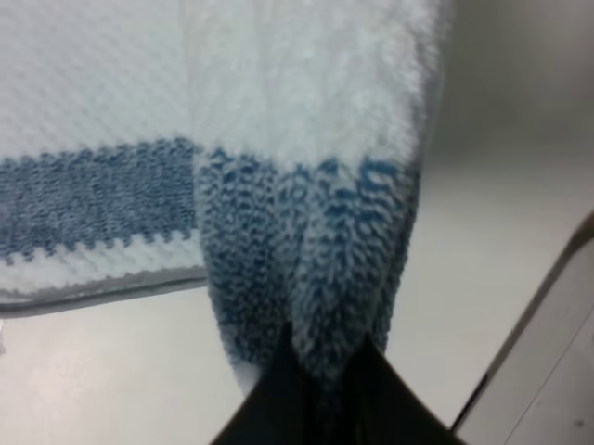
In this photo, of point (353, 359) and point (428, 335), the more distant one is point (428, 335).
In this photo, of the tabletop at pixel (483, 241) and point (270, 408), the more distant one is the tabletop at pixel (483, 241).
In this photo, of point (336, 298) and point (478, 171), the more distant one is point (478, 171).
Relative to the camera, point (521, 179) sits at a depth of 25.2 centimetres.
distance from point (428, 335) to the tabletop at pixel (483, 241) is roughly 4.9 centimetres
